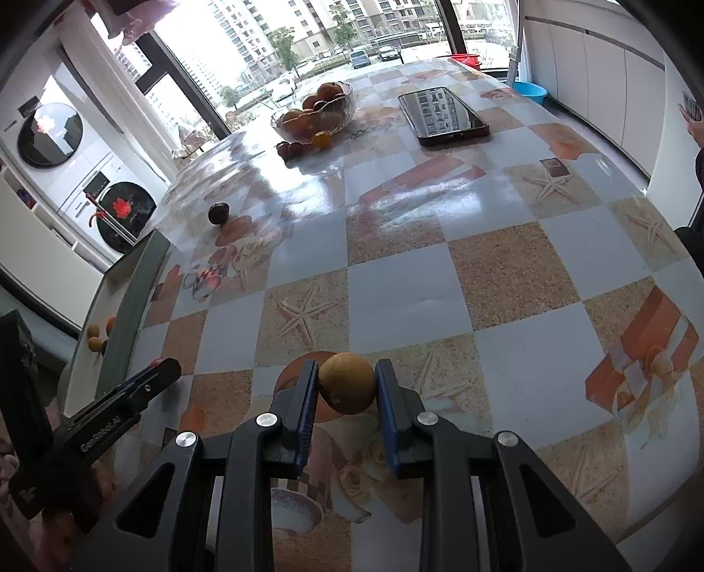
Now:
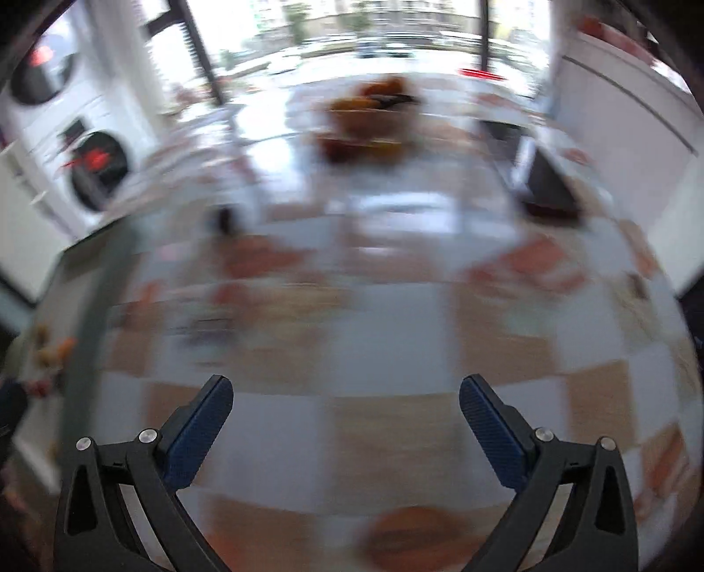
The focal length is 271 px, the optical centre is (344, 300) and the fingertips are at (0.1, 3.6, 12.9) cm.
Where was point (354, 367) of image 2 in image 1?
[281, 269]
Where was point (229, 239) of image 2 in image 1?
[221, 226]
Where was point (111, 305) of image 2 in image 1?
[146, 290]
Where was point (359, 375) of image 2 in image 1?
[283, 273]
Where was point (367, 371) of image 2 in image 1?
[289, 269]
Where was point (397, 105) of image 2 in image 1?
[328, 106]
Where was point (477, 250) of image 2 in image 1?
[380, 181]
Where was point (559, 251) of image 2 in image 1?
[454, 162]
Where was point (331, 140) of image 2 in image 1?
[290, 144]
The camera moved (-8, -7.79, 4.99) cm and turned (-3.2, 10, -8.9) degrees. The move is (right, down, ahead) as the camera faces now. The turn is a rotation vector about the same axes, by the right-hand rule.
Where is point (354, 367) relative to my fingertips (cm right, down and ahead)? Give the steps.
In image 1: (281, 269)
Lens distortion: small
Corrected for the turn = (281, 269) rotated by (3.2, -10, 8.9) degrees = (235, 237)
Shift in y = 237 - 367 = -130 px
Pixels from centre = 237 - 300 = -63 px
Depth = (focal length · move down - pixels from centre · move ahead) / shift = (271 · (-7.79) - (-63) · 4.99) / (-130) = (-2111.09 - (-314.37)) / (-130) = -1796.72 / (-130) = 13.8 cm
Right of the camera = (x - centre x) · depth / focal length = (354 - 344) · 13.8 / 271 = 0.5 cm
Down from the camera = (y - centre y) · depth / focal length = (367 - 300) · 13.8 / 271 = 3.4 cm
From the fingertips = (right, down, depth) - fingertips = (0.5, 3.4, 13.8) - (0.1, 3.6, 12.9) = (0.4, -0.2, 0.9) cm
Between the fingers? maybe
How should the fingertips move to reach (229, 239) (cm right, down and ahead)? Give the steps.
In image 1: (221, 226)
Lens distortion: too large to triangulate
Depth by eye ≈ 20.2 cm
Right of the camera ≈ -9.4 cm
Down from the camera ≈ -5.0 cm
From the fingertips = (right, down, depth) - fingertips = (-9.4, -5.0, 20.2) - (0.1, 3.6, 12.9) = (-9.5, -8.6, 7.3) cm
Between the fingers? no
